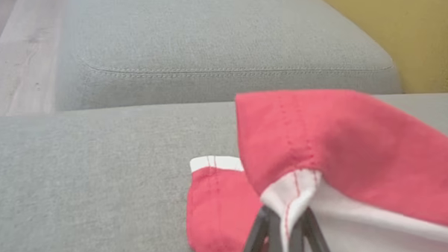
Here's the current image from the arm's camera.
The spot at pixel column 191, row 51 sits 55.1 centimetres from the camera.
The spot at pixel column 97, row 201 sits 24.8 centimetres from the camera.
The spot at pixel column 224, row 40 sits 58.1 centimetres from the camera.
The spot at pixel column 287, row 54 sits 58.1 centimetres from the camera.
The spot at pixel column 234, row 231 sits 20.7 centimetres from the camera.
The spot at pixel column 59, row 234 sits 22.4 centimetres from the camera.
